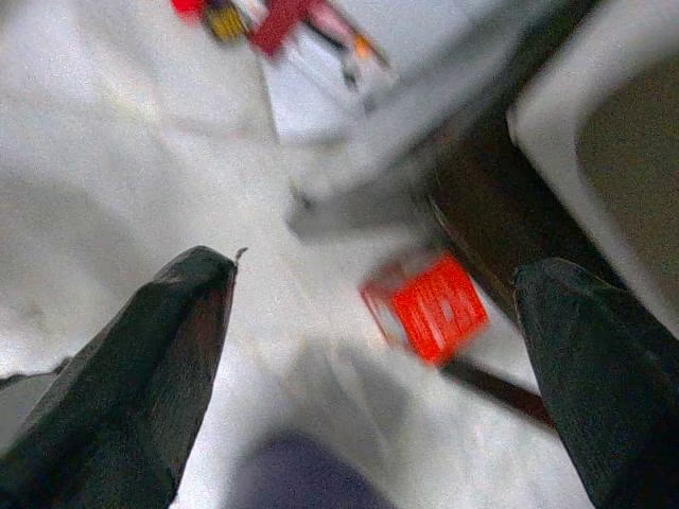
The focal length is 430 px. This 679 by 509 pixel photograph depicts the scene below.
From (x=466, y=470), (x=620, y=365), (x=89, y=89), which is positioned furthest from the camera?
(x=466, y=470)

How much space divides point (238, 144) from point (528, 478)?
2.656 feet

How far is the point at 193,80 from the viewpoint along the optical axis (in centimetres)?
62.3

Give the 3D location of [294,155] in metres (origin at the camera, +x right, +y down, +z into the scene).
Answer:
(-0.071, -0.147, 0.674)

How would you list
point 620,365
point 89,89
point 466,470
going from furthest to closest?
1. point 466,470
2. point 89,89
3. point 620,365

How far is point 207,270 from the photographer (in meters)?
0.085

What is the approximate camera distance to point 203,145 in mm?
634

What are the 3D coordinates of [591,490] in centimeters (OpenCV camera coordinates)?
(4.3, 4.1, 7.5)

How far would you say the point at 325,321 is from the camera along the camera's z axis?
2.320 ft

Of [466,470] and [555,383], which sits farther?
[466,470]

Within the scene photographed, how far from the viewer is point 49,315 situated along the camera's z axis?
0.580 metres

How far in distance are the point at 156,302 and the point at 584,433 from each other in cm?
7.7

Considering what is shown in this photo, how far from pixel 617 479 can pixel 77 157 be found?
26.58 inches

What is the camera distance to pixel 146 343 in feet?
0.207

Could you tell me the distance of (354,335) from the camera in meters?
0.723

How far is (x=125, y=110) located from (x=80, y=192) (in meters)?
0.129

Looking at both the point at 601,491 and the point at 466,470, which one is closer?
the point at 601,491

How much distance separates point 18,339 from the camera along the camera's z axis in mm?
566

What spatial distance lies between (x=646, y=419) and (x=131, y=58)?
2.273 feet

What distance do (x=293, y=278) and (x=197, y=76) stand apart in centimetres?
32.8

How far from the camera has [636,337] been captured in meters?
0.066

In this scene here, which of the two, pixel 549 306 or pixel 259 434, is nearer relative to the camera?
pixel 549 306

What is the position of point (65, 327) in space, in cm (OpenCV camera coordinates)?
(-37.1, 10.4, 58.4)
